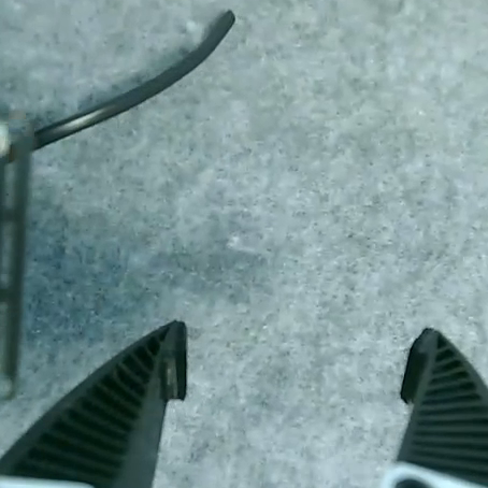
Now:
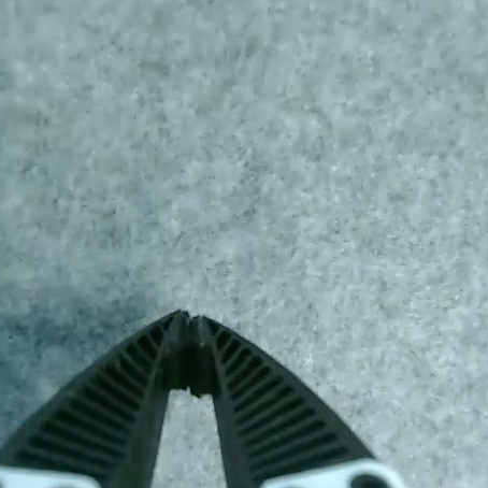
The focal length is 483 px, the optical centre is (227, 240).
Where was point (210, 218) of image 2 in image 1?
[362, 387]
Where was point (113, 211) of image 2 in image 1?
[289, 353]
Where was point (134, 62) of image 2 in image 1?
[345, 235]
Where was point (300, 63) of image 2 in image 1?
[477, 280]
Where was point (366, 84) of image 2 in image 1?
out of view
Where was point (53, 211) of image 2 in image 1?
[243, 337]
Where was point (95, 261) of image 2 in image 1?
[261, 390]
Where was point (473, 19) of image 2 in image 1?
out of view
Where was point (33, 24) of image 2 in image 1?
[278, 179]
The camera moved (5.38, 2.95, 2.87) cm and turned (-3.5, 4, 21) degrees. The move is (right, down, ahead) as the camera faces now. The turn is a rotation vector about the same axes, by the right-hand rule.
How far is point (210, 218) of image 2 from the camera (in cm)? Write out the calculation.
Match in image 1: (362, 387)
Lens distortion: small
Without the rotation = (362, 387) rotated by (3.5, -4, -21) degrees = (362, 304)
Disparity in x = 362 - 210 = 152 px
Pixels from centre = 362 - 227 = 135 px
Depth = (focal length · move right - pixels from centre · move ahead) / disparity = (483 · 5.38 - 135 · 2.87) / 152 = (2598.54 - 387.45) / 152 = 2211.09 / 152 = 14.5 cm
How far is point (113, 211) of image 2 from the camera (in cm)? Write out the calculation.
Match in image 1: (289, 353)
Lens distortion: small
Without the rotation = (289, 353) rotated by (3.5, -4, -21) degrees = (286, 299)
Disparity in x = 286 - 113 = 173 px
Pixels from centre = 286 - 227 = 59 px
Depth = (focal length · move right - pixels from centre · move ahead) / disparity = (483 · 5.38 - 59 · 2.87) / 173 = (2598.54 - 169.33) / 173 = 2429.21 / 173 = 14.0 cm
